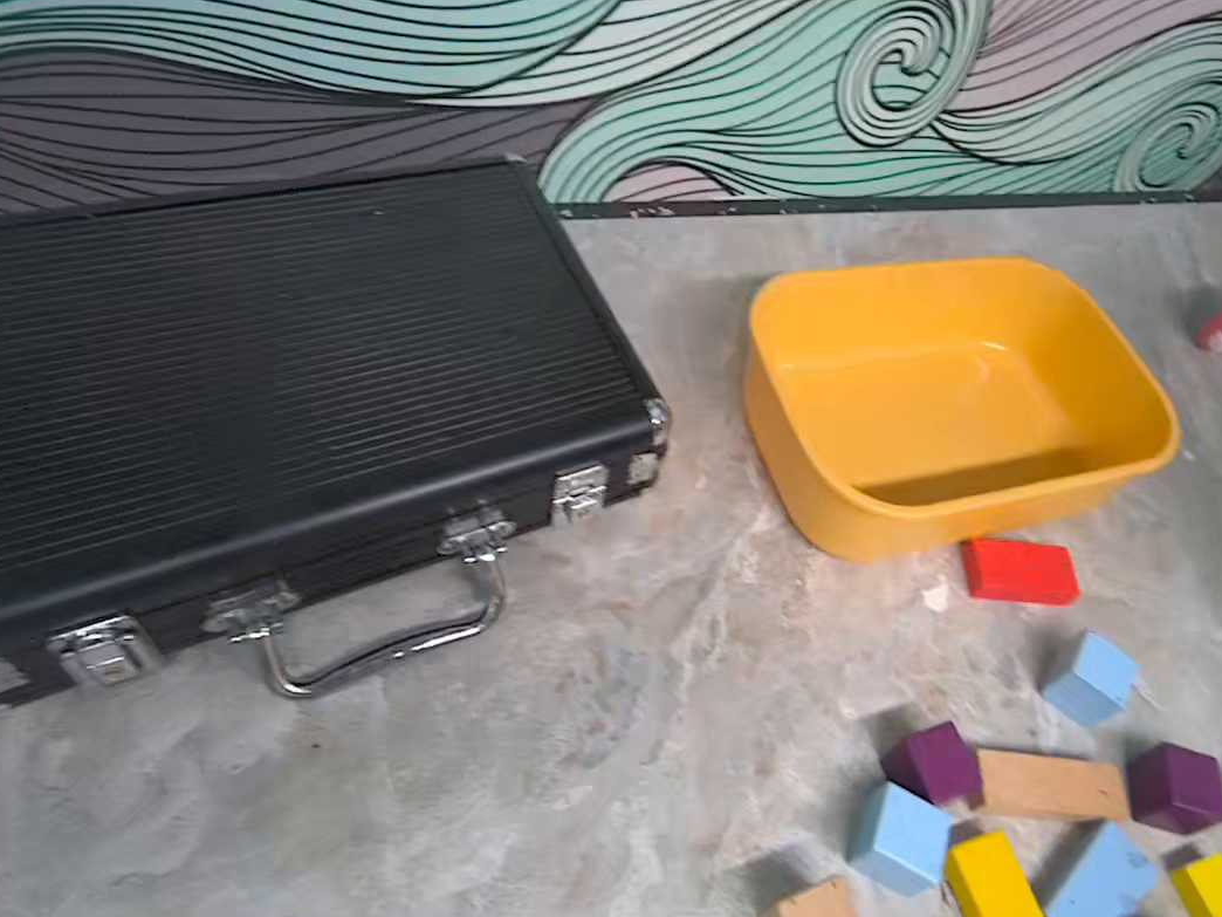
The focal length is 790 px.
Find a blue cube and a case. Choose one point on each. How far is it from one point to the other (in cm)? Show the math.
Blue cube: pixel (899, 849), depth ≈ 32.9 cm
Case: pixel (220, 405), depth ≈ 33.4 cm
Difference across the image ≈ 33.5 cm
Depth difference = 33.4 − 32.9 = 0.5 cm
Straight-line distance = √(difference across the image² + depth difference²) = √(33.5² + 0.5²) = 33.5 cm
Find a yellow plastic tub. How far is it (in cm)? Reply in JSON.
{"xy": [953, 401], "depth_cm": 52.0}
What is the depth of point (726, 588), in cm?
41.1
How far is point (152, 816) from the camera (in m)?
0.303
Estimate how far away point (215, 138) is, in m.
0.470
